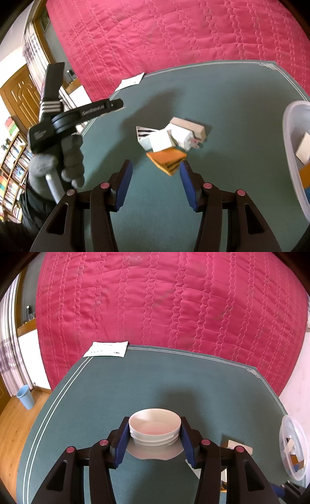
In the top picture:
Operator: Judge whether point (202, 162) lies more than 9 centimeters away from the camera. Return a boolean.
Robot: true
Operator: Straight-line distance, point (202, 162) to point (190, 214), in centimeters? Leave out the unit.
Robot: 7.4
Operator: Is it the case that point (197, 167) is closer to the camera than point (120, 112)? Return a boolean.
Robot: true
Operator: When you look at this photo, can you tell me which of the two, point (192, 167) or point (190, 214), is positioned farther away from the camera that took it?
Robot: point (192, 167)
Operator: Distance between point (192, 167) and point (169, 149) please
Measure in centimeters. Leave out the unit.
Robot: 4.4
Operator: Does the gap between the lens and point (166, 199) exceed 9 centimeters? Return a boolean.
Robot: true
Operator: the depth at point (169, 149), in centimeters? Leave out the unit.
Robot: 17.5
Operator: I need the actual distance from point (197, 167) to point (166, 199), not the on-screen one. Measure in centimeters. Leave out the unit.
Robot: 6.2
